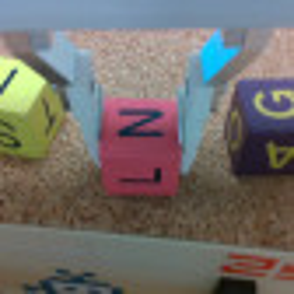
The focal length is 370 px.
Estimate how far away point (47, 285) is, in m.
0.249
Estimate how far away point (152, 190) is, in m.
0.180
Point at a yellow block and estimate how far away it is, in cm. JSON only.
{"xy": [26, 110], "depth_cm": 16.6}
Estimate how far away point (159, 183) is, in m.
0.183
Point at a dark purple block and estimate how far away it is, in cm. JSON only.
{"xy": [264, 127], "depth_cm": 16.0}
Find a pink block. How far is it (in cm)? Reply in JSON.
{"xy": [141, 148], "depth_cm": 16.4}
